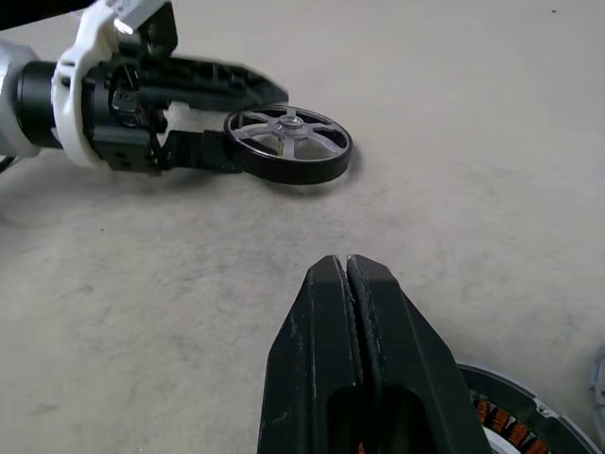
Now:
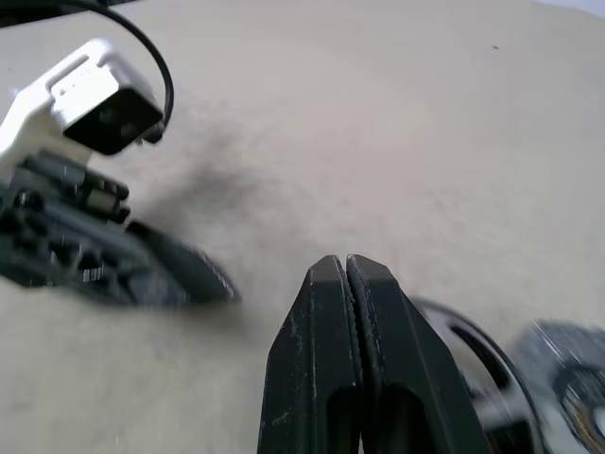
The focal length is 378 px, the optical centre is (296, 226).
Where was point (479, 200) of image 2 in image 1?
[537, 186]
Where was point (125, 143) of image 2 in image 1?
moved
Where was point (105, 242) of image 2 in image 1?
moved
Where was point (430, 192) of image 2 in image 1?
[480, 178]
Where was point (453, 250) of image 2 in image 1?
[507, 243]
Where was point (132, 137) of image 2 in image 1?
moved
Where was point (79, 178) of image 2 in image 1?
moved
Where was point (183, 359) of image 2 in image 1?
[209, 360]
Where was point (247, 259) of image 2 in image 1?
[277, 252]
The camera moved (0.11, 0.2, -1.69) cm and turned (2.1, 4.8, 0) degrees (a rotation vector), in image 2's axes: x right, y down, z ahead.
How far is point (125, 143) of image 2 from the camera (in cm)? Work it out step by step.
Match in image 1: it moved, so can't triangulate
Estimated depth ≈ 18.5 cm
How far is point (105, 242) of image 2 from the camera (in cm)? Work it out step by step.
Match in image 1: it moved, so can't triangulate
Estimated depth ≈ 15.7 cm
